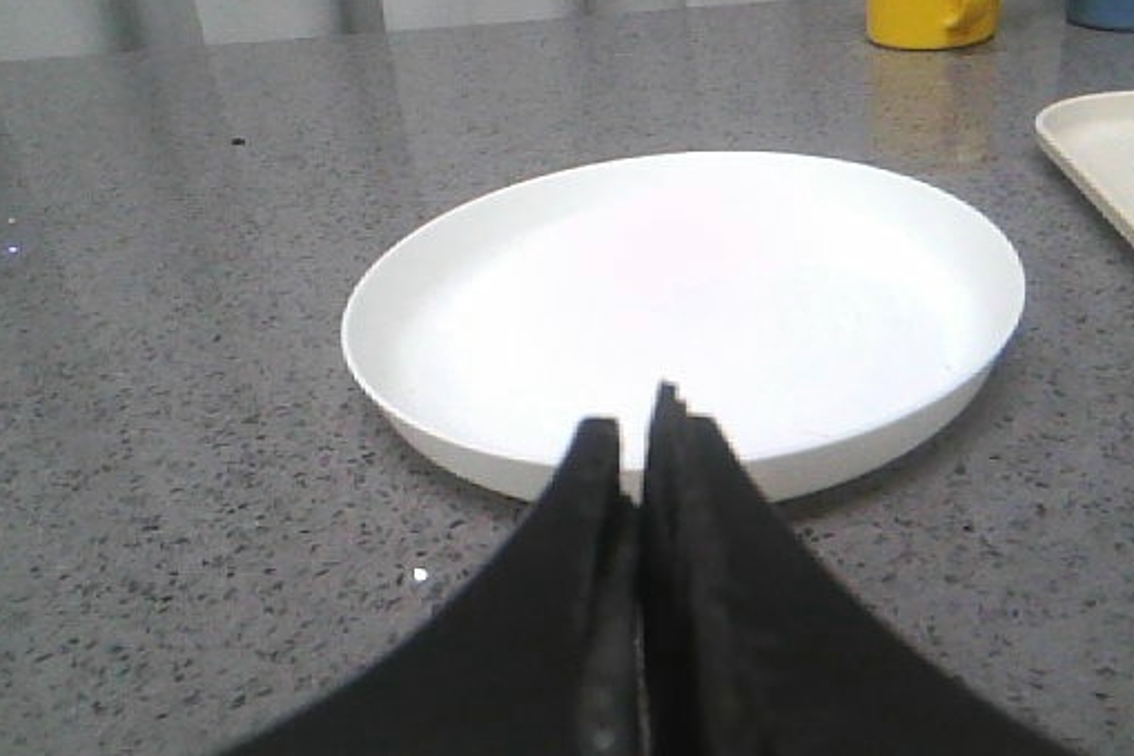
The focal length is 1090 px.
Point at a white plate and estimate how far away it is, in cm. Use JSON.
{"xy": [825, 306], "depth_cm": 32.2}
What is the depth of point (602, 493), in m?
0.101
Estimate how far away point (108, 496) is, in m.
0.266
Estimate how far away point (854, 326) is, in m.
0.309
